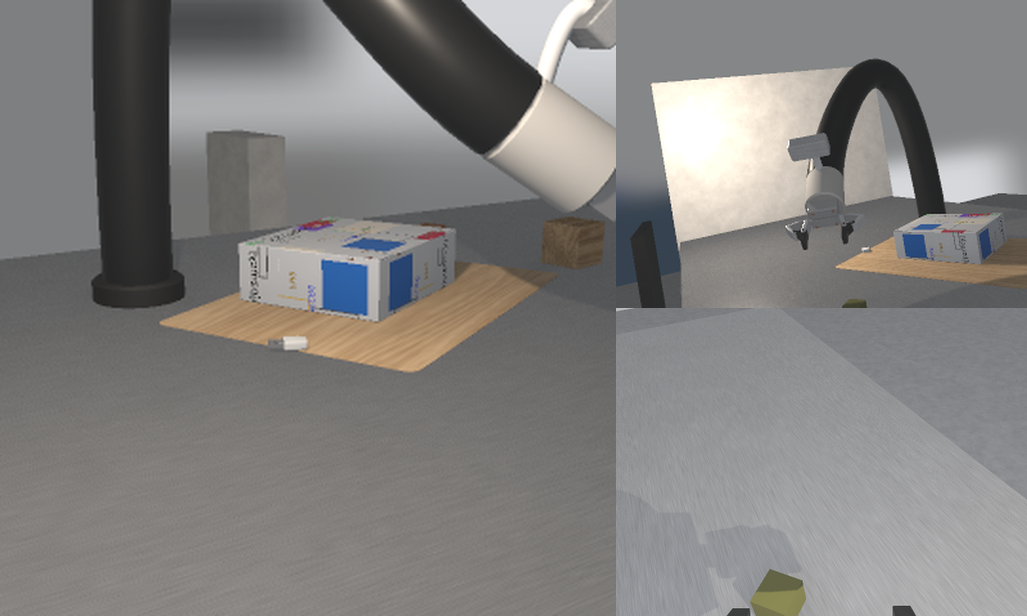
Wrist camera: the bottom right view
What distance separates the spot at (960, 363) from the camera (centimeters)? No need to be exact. 252cm
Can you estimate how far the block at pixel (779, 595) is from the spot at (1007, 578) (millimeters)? 166mm
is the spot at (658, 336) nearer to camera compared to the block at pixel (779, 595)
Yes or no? no
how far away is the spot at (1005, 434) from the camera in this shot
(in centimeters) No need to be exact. 187cm
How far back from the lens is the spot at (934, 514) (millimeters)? 302mm
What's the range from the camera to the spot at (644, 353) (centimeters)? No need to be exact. 60cm
